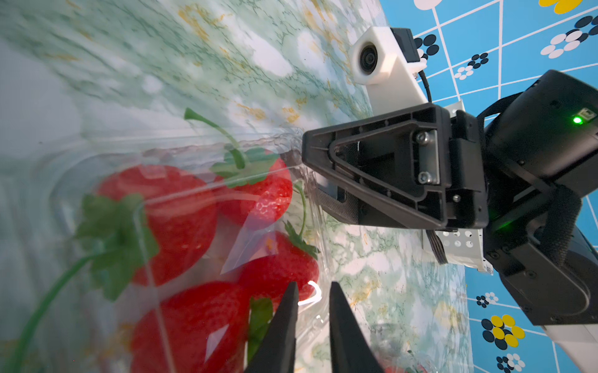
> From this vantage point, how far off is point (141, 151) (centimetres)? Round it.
10 centimetres
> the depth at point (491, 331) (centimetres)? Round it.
65 centimetres
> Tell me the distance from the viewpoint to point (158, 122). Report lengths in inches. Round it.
4 inches
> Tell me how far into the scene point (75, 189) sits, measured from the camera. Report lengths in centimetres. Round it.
8 centimetres
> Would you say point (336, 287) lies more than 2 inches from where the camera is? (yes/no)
yes
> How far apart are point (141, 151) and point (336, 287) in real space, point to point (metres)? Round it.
0.10 metres
